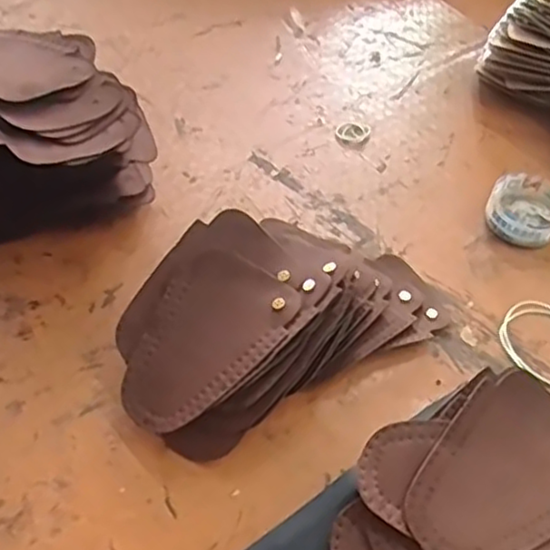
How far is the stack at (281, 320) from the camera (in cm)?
47.8
